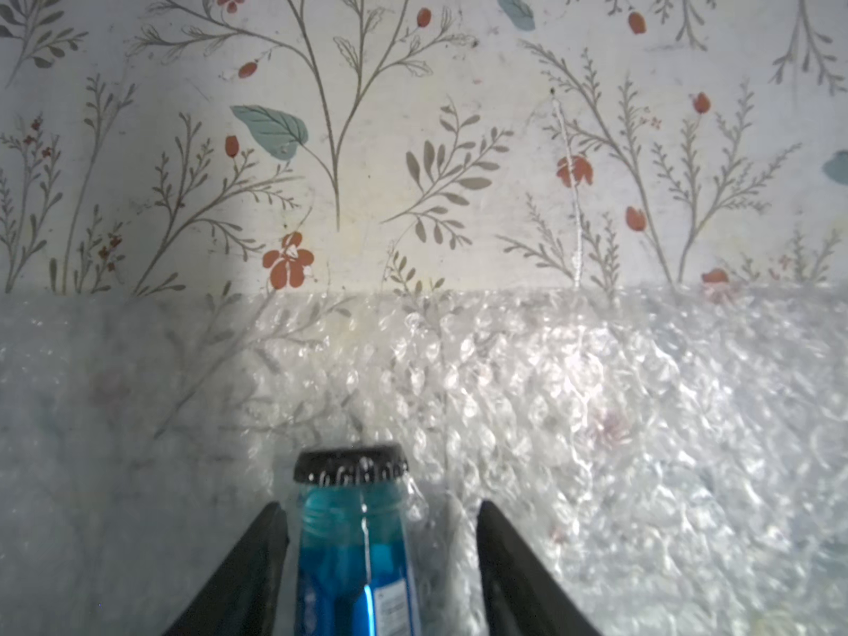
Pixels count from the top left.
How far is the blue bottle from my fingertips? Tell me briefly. Measured at the fingertips, my distance to the blue bottle is 0.9 inches.
